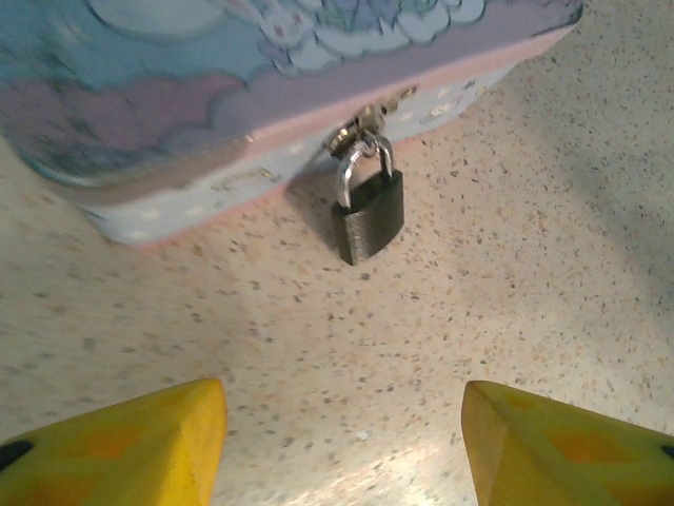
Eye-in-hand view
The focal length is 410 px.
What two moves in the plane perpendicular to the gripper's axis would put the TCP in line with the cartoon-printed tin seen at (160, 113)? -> left by 38 mm and up by 60 mm
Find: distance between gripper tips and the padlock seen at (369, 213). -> 76 mm
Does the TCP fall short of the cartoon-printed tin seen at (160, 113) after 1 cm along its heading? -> yes
